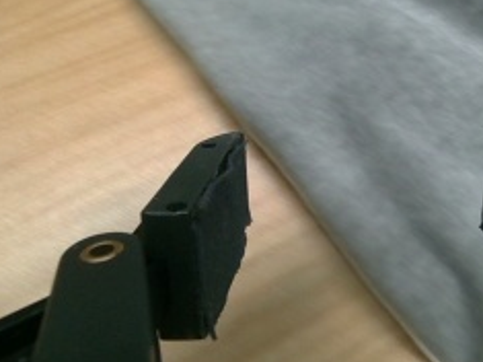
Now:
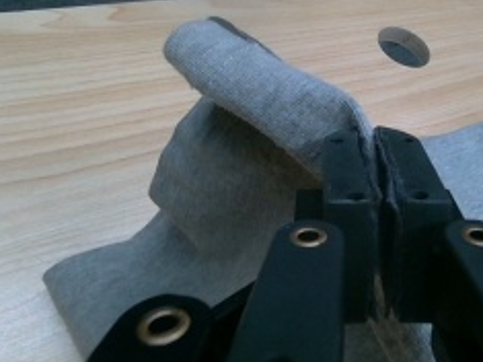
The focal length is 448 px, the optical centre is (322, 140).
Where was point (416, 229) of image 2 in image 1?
on the gripper
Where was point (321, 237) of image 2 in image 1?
on the gripper
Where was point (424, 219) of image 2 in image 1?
on the gripper
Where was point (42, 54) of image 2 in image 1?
out of view
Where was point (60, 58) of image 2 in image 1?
out of view
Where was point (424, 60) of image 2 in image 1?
out of view
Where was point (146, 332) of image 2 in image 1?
on the gripper
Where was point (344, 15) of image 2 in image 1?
out of view
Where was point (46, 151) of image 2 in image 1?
out of view
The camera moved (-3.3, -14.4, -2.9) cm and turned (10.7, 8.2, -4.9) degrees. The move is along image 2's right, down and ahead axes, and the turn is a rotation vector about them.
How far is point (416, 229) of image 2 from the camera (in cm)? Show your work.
In image 1: it moves with the camera, so can't triangulate
Depth by eye: about 8.0 cm
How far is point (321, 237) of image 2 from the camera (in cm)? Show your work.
In image 1: it moves with the camera, so can't triangulate
Depth by eye: about 7.2 cm
